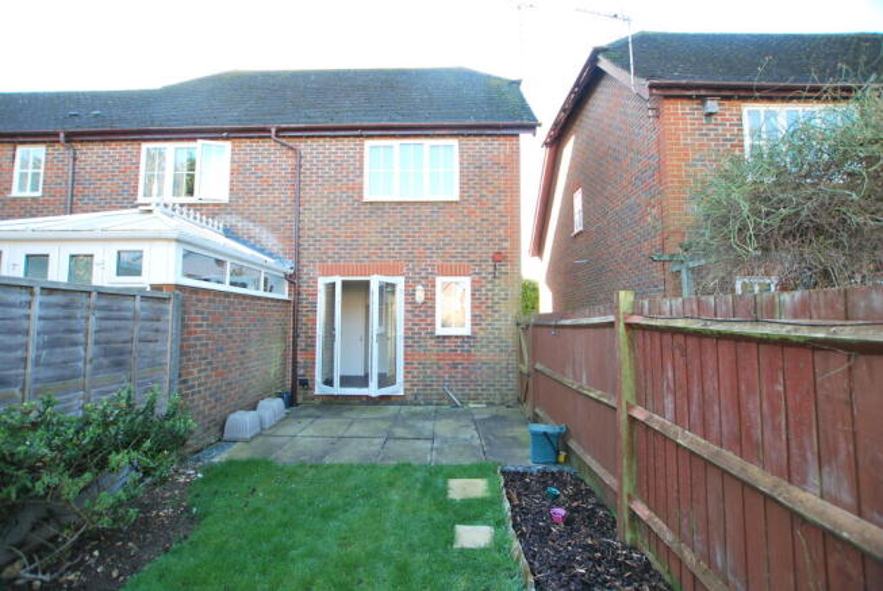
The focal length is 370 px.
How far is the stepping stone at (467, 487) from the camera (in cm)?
347.3
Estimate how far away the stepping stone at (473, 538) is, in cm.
277.6
